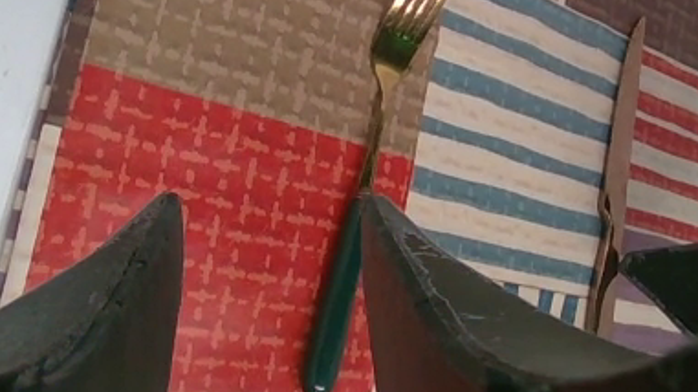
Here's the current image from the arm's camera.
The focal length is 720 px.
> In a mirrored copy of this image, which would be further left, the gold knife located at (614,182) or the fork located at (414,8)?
the gold knife
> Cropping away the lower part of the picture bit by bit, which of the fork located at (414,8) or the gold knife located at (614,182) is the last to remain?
the fork
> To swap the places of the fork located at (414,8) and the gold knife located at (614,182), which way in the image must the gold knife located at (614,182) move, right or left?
left
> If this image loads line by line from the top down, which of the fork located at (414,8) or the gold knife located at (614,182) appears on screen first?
the fork
